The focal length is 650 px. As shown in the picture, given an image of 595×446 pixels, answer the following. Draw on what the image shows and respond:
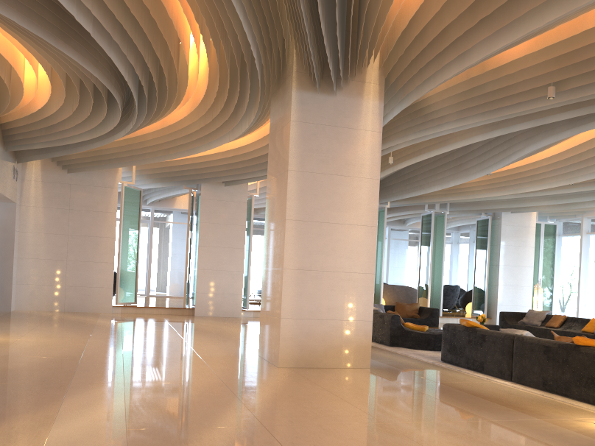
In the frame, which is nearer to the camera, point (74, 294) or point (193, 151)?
point (193, 151)

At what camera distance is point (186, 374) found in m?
7.31

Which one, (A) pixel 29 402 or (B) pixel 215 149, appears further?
(B) pixel 215 149

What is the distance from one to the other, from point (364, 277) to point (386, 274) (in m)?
18.6

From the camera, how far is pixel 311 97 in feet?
27.9

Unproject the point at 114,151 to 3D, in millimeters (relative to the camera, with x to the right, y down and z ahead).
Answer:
(-4084, -1585, 15120)

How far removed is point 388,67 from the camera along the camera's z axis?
852 centimetres

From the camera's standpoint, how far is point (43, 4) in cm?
695

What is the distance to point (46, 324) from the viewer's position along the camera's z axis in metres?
12.8

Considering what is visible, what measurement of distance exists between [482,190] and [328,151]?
9.38m

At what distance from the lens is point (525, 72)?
814 cm

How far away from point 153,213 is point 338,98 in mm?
17118

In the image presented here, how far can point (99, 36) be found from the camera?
23.7 feet

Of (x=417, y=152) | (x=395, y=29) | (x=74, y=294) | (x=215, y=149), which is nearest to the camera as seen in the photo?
(x=395, y=29)

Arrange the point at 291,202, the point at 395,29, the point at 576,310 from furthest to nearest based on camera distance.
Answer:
the point at 576,310
the point at 291,202
the point at 395,29

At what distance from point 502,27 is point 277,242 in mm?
3836

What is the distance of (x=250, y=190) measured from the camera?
2145 centimetres

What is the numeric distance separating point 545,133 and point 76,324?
9.52 meters

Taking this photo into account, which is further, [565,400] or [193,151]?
[193,151]

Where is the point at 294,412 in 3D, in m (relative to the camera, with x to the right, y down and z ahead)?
(-0.03, 1.61, 5.44)

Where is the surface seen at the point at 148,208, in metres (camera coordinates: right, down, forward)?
(-5.51, -0.50, 24.75)

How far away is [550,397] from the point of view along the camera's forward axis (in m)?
6.67

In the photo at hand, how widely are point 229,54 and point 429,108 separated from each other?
3189 millimetres
